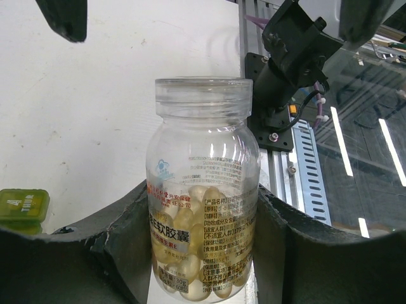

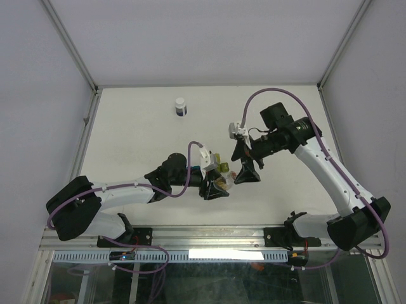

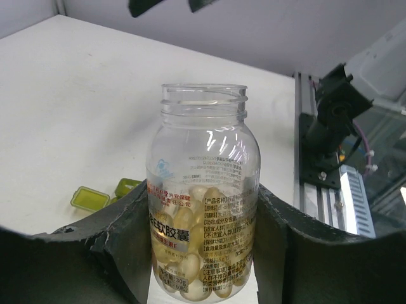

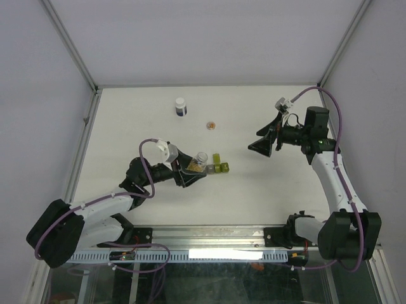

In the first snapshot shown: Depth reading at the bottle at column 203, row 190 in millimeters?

93 millimeters

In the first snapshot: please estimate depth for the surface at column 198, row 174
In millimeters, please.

93 millimeters

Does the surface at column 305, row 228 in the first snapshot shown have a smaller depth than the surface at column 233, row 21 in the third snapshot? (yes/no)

yes

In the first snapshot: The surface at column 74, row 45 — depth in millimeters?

357 millimeters

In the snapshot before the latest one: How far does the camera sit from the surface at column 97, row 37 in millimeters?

659 millimeters

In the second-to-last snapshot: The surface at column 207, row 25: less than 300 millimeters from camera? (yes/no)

no

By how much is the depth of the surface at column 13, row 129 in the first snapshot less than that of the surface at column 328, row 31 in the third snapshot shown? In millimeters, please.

345 millimeters

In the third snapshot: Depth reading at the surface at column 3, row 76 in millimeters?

484 millimeters

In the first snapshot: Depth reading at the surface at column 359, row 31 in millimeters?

80 millimeters

